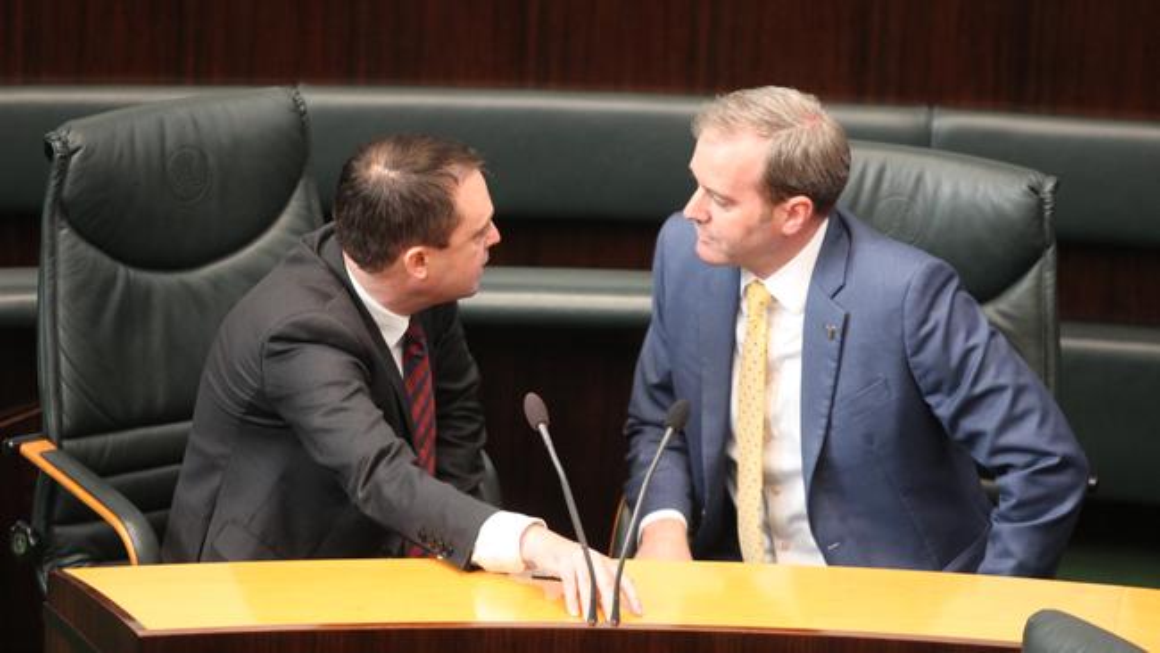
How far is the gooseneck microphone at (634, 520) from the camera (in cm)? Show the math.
Opposite edges: (684, 400), (610, 623)
Physical size across the line of sight ≈ 28.7 cm
Apparent size = √((684 - 610)² + (623 - 400)²) = 235 px
Focal length ≈ 5270 px
Depth = focal length × physical size / apparent size = 5270 × 28.7 / 235 = 643.6 cm
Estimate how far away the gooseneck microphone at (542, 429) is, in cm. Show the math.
Opposite edges: (527, 392), (596, 619)
Physical size across the line of sight ≈ 29.3 cm
Apparent size = √((596 - 527)² + (619 - 392)²) = 237 px
Depth = focal length × physical size / apparent size = 5270 × 29.3 / 237 = 651.5 cm
